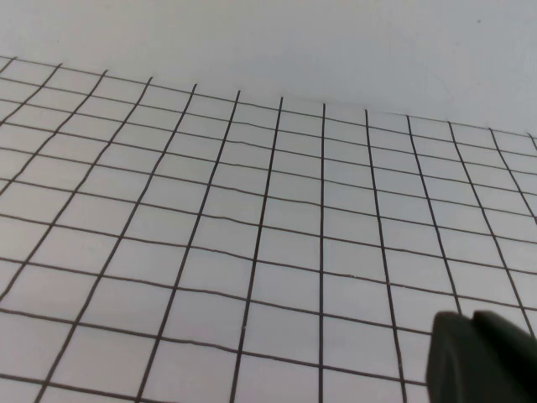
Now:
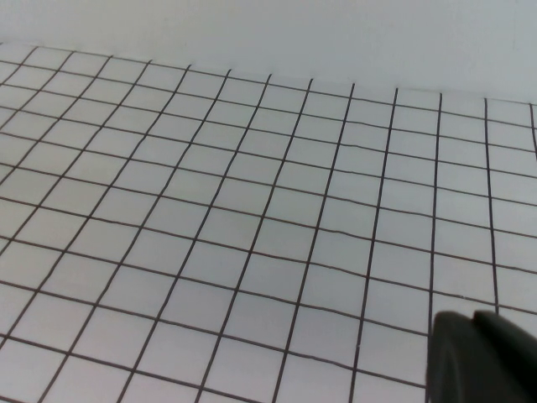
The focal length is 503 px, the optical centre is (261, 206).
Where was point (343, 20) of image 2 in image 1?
[227, 21]
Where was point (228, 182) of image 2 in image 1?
[98, 169]
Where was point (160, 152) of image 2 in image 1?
[19, 140]
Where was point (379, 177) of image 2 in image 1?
[267, 170]
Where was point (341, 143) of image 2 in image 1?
[227, 140]
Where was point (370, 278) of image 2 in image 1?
[257, 261]
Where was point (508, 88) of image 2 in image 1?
[386, 99]
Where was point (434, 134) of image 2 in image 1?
[320, 137]
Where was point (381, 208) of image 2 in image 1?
[268, 197]
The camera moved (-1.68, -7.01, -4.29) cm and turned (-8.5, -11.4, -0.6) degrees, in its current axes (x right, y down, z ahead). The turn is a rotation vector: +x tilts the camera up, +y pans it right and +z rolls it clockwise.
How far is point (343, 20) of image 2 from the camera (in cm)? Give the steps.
Match in image 1: (227, 21)
Lens distortion: small
With the camera's turn undone = (227, 21) rotated by (8.5, 11.4, 0.6) degrees = (331, -71)
Shift in y = -71 - 20 = -91 px
Pixels from centre = -71 - 206 = -277 px
Depth = (focal length × move down - pixels from centre × move ahead) / shift = (503 × (-7.01) - (-277) × (-4.29)) / (-91) = (-3526.03 - 1188.33) / (-91) = -4714.36 / (-91) = 51.8 cm
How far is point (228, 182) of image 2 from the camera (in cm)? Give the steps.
Match in image 1: (98, 169)
Lens distortion: small
With the camera's turn undone = (98, 169) rotated by (8.5, 11.4, 0.6) degrees = (202, 94)
Shift in y = 94 - 182 = -88 px
Pixels from centre = 94 - 206 = -112 px
Depth = (focal length × move down - pixels from centre × move ahead) / shift = (503 × (-7.01) - (-112) × (-4.29)) / (-88) = (-3526.03 - 480.48) / (-88) = -4006.51 / (-88) = 45.5 cm
